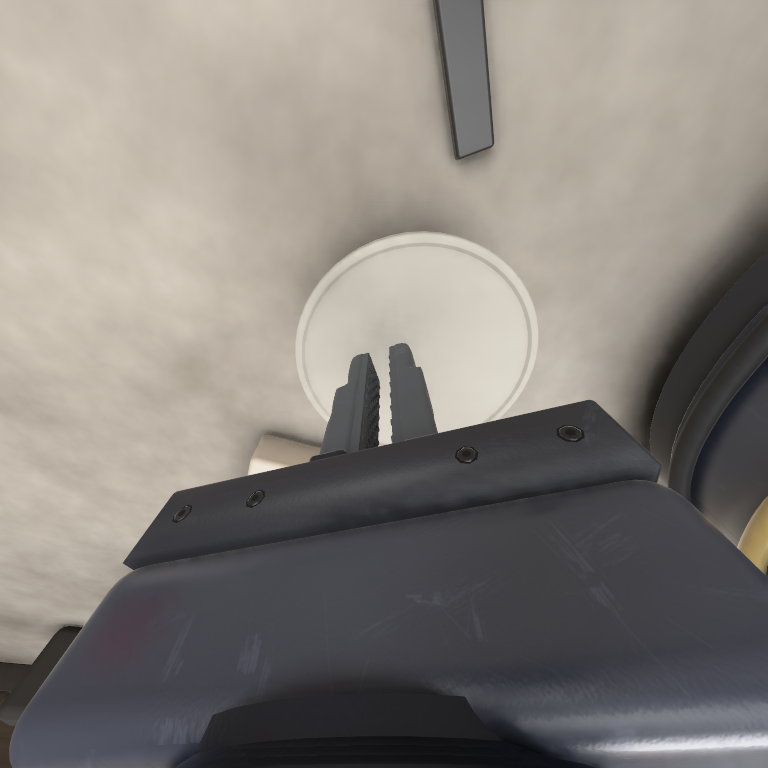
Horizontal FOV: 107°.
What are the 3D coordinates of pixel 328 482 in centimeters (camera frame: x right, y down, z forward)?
(-1.3, 2.3, 6.5)

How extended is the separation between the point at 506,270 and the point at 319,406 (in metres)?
0.158

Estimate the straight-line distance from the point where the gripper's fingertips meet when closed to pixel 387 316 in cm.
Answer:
4.3

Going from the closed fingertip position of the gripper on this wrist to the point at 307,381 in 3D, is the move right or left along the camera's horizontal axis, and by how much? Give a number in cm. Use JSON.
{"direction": "left", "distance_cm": 5.6}

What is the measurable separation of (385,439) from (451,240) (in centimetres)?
15.6

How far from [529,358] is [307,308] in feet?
0.507

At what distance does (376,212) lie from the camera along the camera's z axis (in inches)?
10.00

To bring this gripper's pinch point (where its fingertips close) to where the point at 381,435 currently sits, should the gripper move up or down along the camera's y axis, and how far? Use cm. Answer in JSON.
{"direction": "down", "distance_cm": 5.4}

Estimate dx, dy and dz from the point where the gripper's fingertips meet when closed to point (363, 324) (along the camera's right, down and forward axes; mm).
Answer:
(-14, -29, 31)

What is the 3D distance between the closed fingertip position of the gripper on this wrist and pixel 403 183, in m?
0.184

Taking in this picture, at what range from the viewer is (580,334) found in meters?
0.319

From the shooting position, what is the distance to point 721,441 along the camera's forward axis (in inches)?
10.23

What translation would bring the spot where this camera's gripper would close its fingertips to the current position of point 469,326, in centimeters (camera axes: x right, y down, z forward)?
(5.6, -2.8, 3.2)

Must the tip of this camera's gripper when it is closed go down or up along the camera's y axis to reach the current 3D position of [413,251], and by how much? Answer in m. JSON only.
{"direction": "up", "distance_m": 0.066}

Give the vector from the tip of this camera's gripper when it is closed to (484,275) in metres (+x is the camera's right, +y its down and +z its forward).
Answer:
(0.060, -0.055, 0.015)

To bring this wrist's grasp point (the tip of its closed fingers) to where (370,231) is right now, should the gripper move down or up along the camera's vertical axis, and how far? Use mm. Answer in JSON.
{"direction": "up", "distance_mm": 130}

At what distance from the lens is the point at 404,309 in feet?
0.595

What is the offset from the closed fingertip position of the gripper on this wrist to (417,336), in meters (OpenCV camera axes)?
(0.022, -0.021, 0.036)

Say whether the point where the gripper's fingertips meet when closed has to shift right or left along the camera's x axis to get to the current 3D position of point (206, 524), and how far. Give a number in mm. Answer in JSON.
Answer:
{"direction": "left", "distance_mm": 41}

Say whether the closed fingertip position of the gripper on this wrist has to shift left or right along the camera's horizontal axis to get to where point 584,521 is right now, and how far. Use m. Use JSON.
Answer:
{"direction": "right", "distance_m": 0.030}
